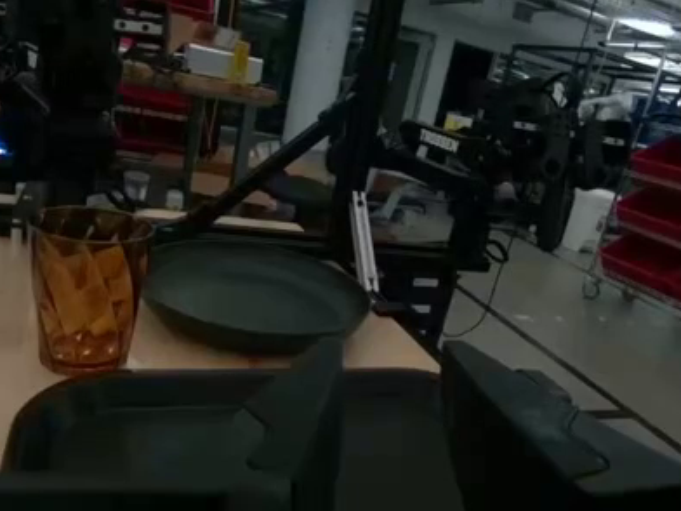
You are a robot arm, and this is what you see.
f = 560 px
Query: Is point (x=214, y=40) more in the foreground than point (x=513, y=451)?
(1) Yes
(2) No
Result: (2) No
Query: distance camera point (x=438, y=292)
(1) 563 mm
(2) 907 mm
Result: (2) 907 mm
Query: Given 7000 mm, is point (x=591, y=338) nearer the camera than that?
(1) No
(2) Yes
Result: (2) Yes
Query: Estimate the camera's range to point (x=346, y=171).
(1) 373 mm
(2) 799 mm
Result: (2) 799 mm
